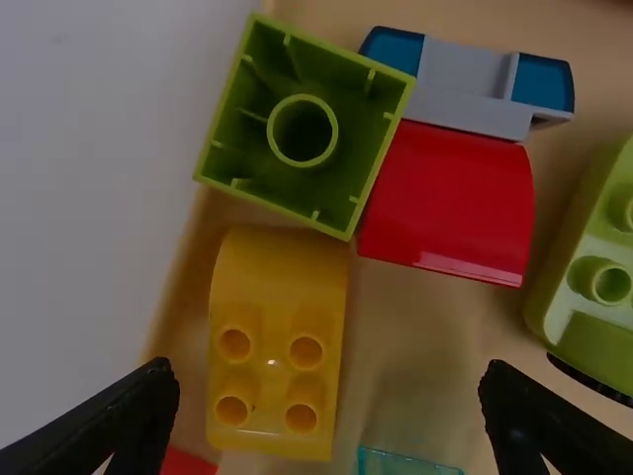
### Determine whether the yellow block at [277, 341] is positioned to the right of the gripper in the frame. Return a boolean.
False

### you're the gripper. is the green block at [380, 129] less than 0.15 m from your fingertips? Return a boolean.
True

